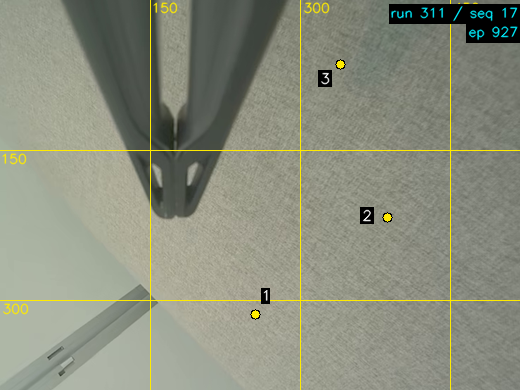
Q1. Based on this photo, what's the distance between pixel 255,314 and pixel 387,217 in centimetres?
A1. 14.7 centimeters

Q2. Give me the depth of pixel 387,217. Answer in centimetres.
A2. 18.0 centimeters

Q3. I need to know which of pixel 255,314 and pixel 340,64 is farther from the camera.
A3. pixel 255,314

